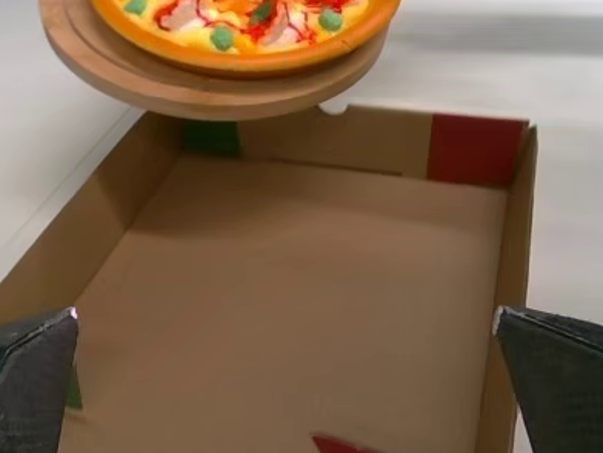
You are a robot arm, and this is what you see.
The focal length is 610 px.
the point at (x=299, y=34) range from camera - 12 inches.
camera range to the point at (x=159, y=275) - 13 inches.
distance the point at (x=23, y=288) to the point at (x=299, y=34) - 7 inches.
